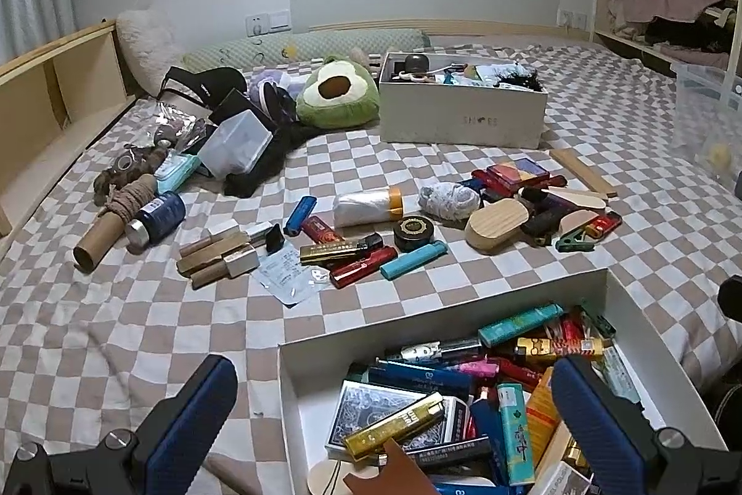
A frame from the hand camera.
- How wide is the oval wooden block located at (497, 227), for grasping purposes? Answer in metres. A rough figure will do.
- 0.06 m
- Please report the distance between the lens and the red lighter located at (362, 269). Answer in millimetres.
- 418 mm
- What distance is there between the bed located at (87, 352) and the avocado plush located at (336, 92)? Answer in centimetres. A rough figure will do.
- 62 cm
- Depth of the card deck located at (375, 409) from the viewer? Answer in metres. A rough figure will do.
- 0.27 m
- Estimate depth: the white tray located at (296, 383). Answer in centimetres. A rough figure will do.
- 30 cm
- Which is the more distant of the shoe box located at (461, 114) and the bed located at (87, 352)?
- the shoe box
